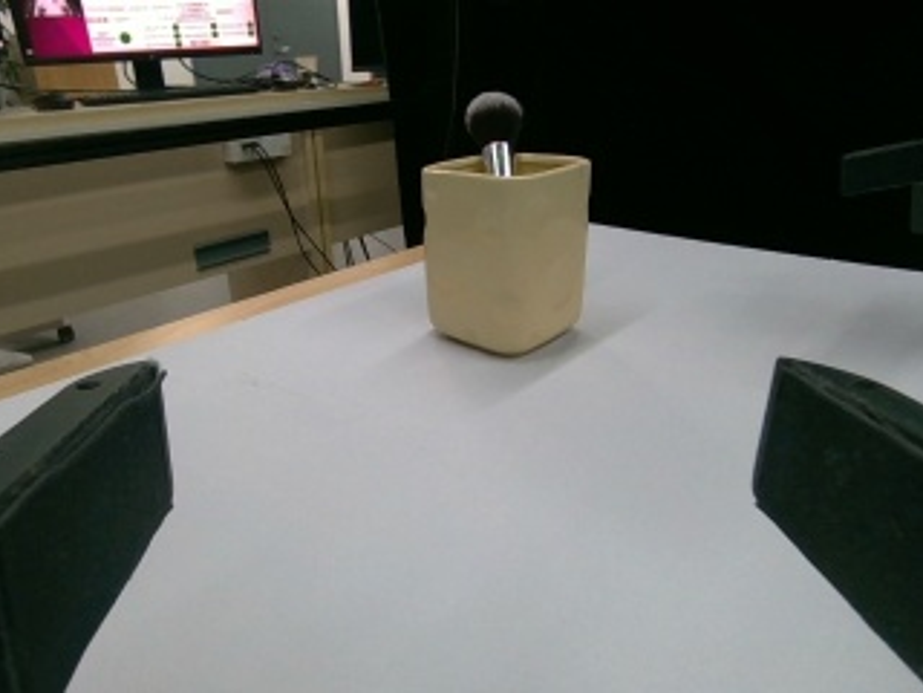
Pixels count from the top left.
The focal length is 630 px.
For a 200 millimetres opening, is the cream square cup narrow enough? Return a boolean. True
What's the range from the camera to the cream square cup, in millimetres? About 349 millimetres.
